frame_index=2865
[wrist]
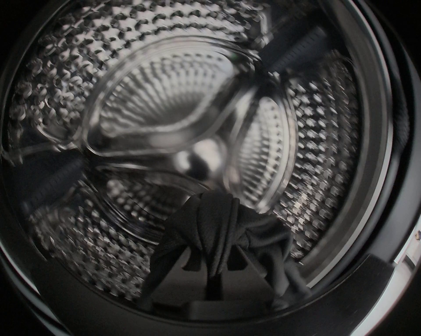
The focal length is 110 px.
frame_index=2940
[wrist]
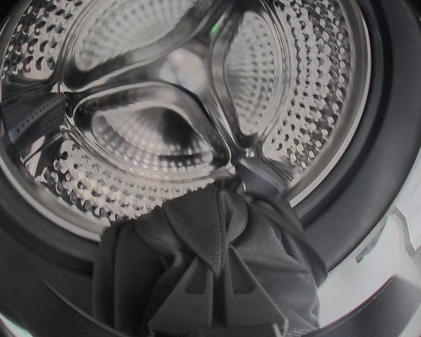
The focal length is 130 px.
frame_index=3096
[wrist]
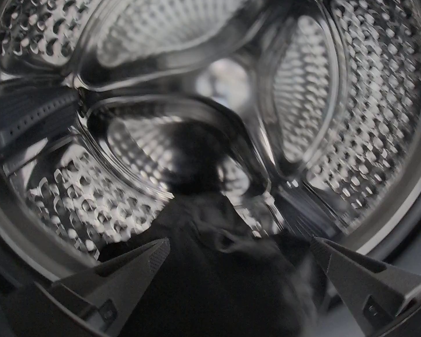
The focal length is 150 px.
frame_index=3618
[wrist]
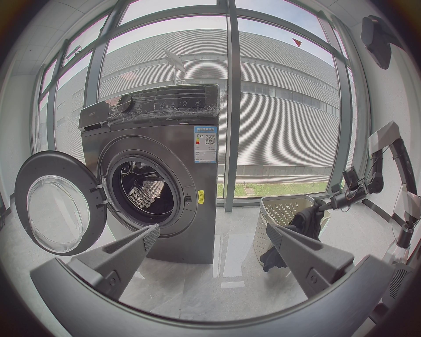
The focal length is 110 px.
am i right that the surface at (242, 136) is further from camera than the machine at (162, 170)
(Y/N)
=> Y
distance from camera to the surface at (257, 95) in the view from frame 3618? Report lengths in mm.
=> 832 millimetres
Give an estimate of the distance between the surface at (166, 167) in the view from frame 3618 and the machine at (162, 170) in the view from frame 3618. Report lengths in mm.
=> 21 millimetres
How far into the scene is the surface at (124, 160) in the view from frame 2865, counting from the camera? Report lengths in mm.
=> 189 millimetres
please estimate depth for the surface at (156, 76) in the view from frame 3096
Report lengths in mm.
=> 198 millimetres
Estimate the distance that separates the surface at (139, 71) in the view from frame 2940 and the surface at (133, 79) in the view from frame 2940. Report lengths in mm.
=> 18 millimetres
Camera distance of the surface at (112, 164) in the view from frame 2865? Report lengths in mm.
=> 185 millimetres
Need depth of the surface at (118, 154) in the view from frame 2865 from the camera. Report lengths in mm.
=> 184 millimetres
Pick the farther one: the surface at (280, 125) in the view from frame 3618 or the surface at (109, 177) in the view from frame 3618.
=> the surface at (280, 125) in the view from frame 3618
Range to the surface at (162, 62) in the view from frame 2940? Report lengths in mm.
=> 176 millimetres
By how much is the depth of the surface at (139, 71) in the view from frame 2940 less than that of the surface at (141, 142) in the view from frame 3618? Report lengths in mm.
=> 155 millimetres
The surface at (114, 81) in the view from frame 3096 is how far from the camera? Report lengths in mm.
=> 201 millimetres
